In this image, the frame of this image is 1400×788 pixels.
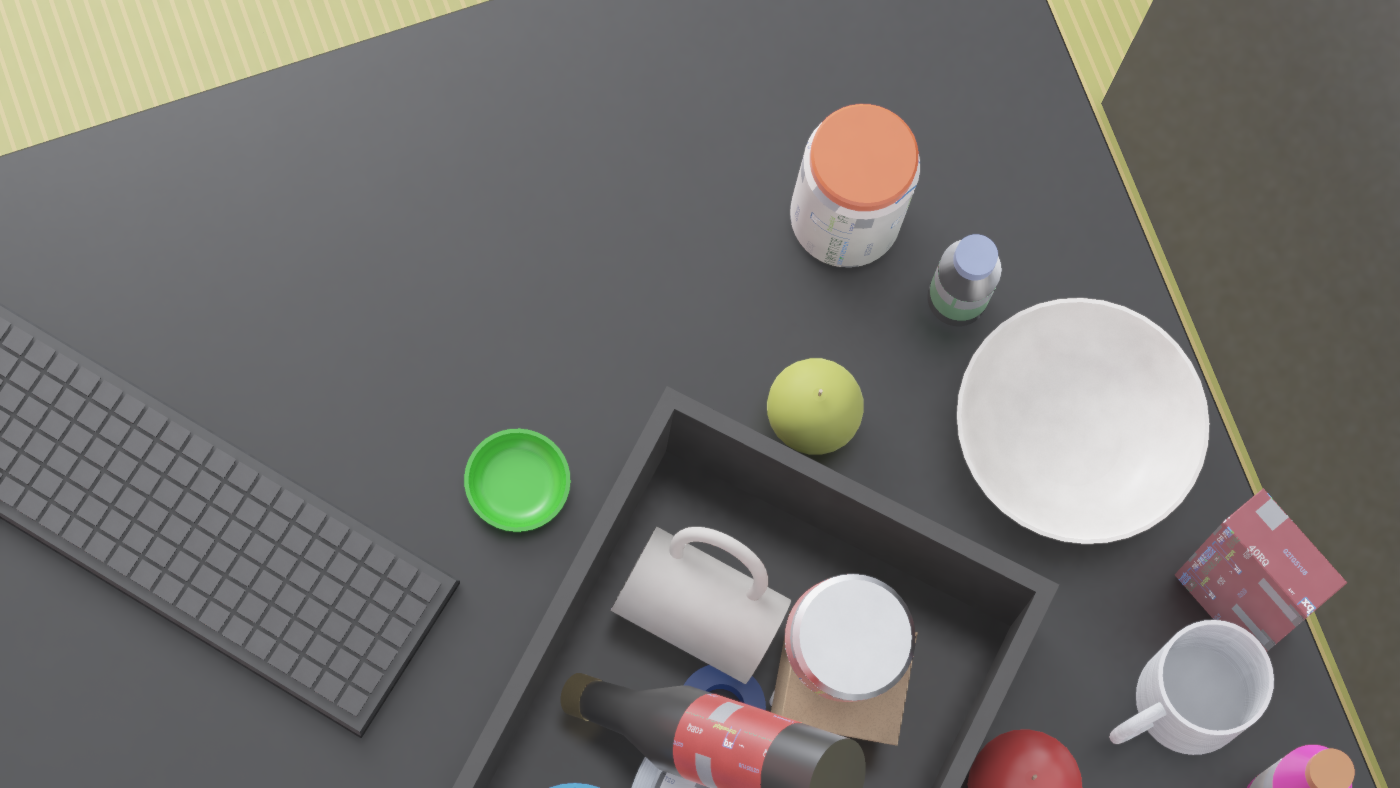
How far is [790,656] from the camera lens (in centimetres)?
225.3

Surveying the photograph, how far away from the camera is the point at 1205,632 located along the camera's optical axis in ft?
7.637

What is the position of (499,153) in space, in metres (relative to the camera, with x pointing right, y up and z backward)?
(-0.147, 0.177, -2.448)

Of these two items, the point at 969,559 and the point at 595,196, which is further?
the point at 595,196

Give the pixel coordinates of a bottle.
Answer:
[717, 737]

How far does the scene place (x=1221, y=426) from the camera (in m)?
2.426

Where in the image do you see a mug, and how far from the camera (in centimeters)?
(1201, 689), 236.8 centimeters

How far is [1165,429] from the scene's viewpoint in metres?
2.404

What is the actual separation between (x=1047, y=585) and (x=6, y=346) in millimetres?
755

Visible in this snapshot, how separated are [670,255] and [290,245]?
277mm

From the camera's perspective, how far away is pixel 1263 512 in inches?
88.09

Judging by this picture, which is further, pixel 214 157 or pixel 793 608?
pixel 214 157

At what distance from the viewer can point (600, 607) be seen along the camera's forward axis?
7.740ft

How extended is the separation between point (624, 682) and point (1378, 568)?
0.946 meters

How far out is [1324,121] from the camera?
2.776m

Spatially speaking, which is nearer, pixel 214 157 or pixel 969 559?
pixel 969 559

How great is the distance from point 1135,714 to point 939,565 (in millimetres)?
185

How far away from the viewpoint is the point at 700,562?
7.526 feet

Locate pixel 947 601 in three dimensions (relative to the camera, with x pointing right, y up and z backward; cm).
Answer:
(17.7, -14.8, -237.5)
